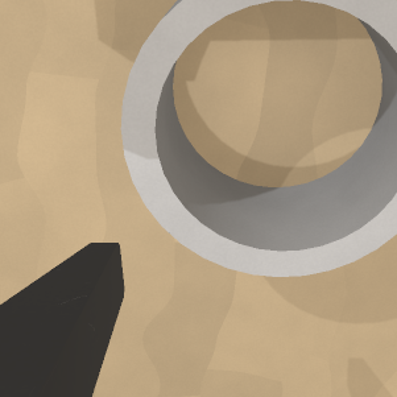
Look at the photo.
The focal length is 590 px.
Prompt: What depth does the camera see point [11, 160] at (mm)? Roughly is fine. Write numbers in words.
Response: Two hundred twenty-eight millimetres.

Prompt: What depth does the camera see point [35, 144] at (mm)? Roughly is fine. Write numbers in words.
Response: Two hundred twenty-five millimetres.

Prompt: What depth does the camera see point [226, 86] at (mm)? Roughly is fine. Write numbers in words.
Response: Two hundred ten millimetres.

Prompt: What depth does the camera see point [314, 230] at (mm)? Roughly is fine. Write numbers in words.
Response: One hundred ninety-one millimetres.

Prompt: What depth does the camera see point [49, 203] at (mm)? Roughly is fine. Write numbers in words.
Response: Two hundred thirty-five millimetres.

